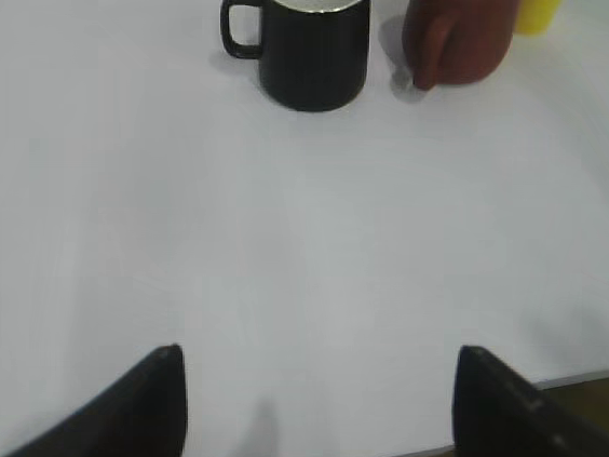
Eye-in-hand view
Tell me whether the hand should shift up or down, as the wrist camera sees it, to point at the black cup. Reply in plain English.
Should be up.

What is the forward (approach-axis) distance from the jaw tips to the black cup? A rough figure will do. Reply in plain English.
The black cup is 317mm ahead.

